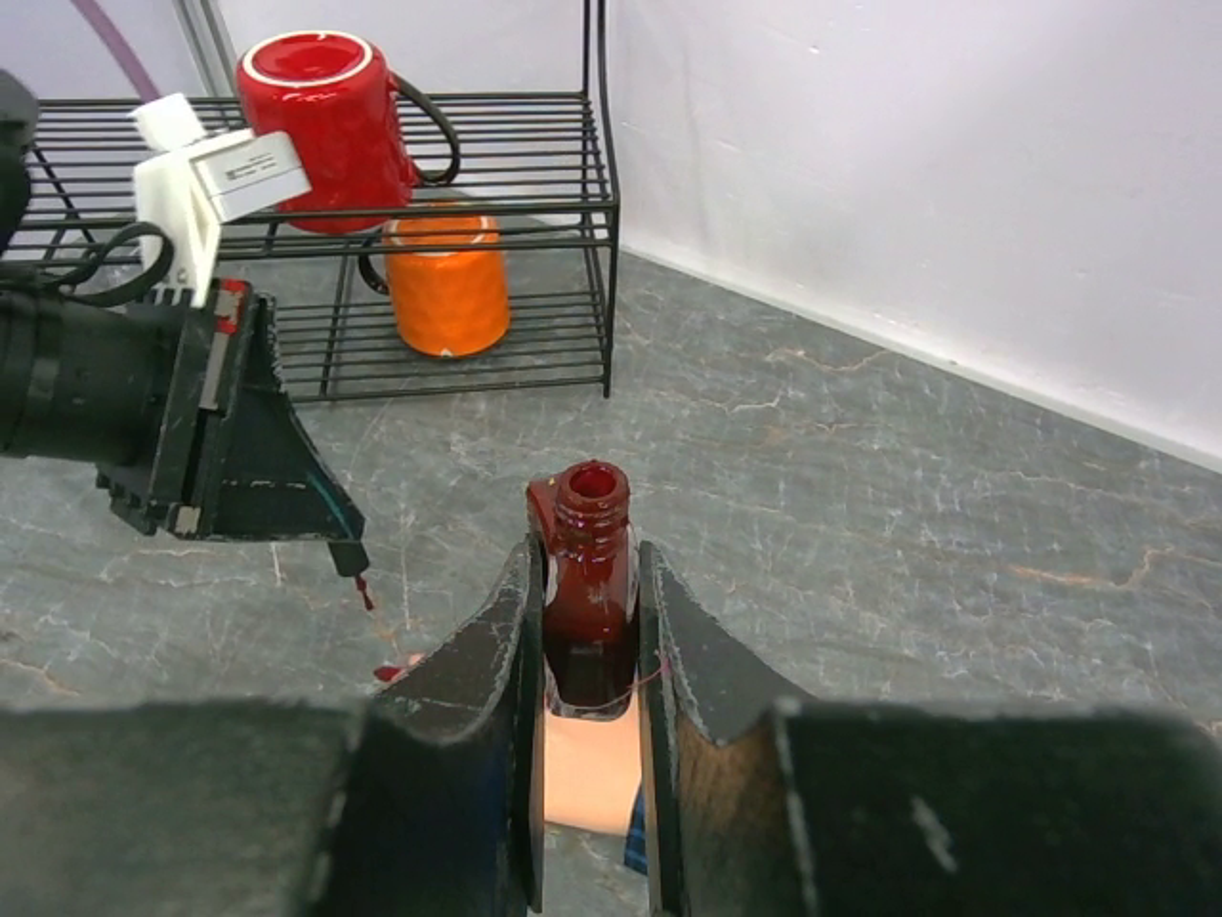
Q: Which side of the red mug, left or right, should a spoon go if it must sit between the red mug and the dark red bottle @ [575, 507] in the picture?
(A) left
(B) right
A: B
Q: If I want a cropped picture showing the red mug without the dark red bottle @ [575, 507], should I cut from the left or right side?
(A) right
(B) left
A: A
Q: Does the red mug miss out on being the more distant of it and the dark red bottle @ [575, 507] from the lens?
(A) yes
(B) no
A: B
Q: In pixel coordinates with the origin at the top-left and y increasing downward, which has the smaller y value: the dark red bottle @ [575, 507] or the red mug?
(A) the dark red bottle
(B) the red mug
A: B
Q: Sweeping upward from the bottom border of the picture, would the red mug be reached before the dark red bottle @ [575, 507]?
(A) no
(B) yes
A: A
